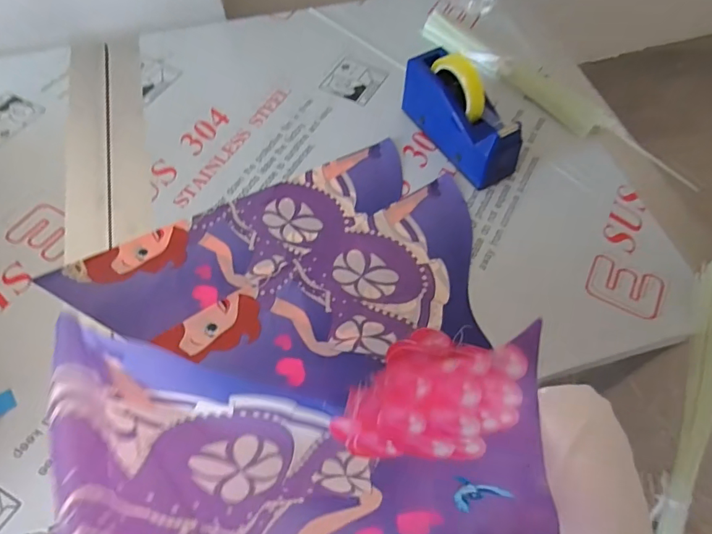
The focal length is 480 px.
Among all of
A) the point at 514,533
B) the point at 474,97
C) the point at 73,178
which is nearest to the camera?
the point at 514,533

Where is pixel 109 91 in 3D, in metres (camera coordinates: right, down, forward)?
(-0.408, -0.291, 0.823)

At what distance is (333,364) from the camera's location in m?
0.570

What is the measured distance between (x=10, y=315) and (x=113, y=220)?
0.559ft

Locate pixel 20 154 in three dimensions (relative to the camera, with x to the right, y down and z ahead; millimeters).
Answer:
(-506, -170, 754)

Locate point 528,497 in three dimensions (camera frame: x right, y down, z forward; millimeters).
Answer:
(132, 177, 358)

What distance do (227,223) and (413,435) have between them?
389mm

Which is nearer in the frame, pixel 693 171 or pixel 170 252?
pixel 170 252

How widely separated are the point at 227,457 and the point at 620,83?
5.185ft

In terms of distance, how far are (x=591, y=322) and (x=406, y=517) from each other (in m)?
0.402

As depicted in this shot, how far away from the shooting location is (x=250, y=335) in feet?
1.943

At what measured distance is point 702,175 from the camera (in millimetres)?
1308

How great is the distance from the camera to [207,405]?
1.504 ft

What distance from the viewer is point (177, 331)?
0.597 m

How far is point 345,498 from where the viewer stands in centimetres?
35.4

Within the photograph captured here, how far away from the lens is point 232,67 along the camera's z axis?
0.852 meters

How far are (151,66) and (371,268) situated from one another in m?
0.561

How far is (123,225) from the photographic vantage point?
0.681 meters

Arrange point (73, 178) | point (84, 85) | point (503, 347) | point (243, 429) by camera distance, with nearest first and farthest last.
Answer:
1. point (243, 429)
2. point (503, 347)
3. point (73, 178)
4. point (84, 85)

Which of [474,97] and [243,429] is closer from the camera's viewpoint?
[243,429]

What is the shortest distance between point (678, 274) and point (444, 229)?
0.312m

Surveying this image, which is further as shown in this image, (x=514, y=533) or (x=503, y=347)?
(x=503, y=347)

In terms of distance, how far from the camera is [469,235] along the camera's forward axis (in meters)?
0.659
